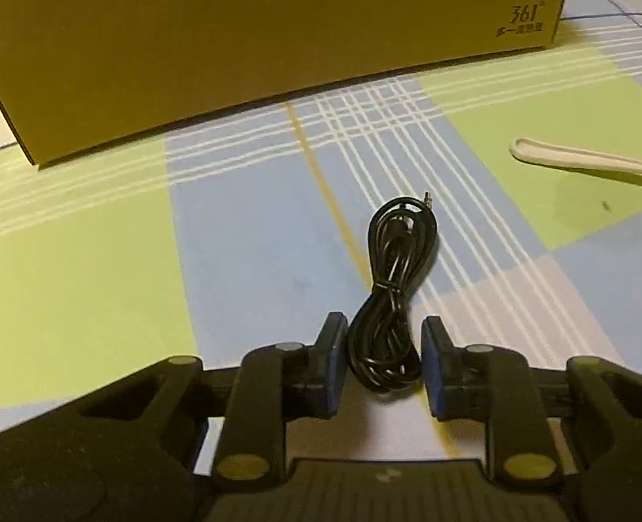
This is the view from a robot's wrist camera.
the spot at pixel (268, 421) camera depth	7.7 cm
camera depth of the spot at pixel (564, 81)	25.6 cm
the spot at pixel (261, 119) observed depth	24.6 cm
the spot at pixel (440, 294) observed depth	18.1 cm
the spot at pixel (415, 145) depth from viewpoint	22.9 cm
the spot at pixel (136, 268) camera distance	19.8 cm
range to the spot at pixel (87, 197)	22.3 cm
